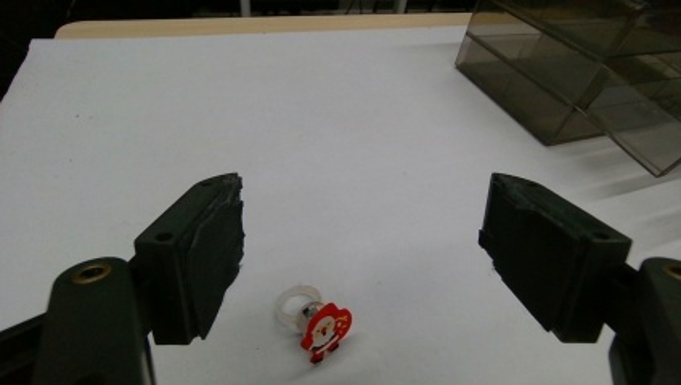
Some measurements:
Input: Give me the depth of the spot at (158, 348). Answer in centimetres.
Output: about 14.3 cm
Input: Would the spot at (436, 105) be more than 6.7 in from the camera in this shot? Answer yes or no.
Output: yes
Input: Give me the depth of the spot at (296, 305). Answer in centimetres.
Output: about 16.1 cm
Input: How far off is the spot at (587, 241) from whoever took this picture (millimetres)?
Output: about 70 mm
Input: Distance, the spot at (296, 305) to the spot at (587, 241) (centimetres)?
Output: about 12.3 cm
